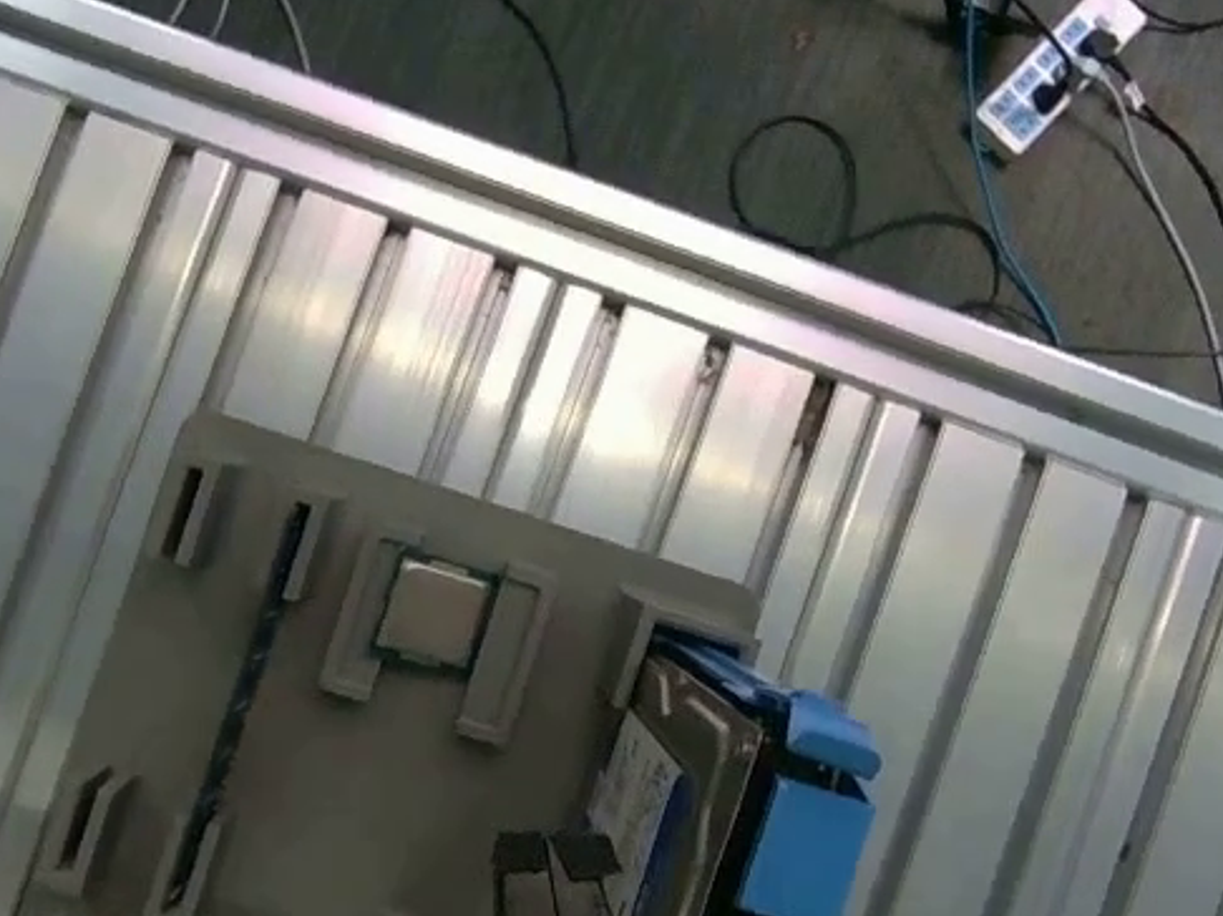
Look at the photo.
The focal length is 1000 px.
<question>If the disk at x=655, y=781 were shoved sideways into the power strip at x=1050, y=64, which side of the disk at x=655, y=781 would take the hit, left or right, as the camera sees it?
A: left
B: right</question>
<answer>B</answer>
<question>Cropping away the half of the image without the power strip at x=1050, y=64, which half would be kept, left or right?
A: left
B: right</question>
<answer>B</answer>
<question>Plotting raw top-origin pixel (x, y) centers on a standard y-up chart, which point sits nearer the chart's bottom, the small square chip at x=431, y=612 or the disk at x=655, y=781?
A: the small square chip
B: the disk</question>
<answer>A</answer>
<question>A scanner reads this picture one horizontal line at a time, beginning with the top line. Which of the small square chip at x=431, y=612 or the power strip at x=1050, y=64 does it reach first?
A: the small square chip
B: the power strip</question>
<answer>B</answer>
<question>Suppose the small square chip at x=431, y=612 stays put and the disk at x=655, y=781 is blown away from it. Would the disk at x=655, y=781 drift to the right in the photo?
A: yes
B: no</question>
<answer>A</answer>
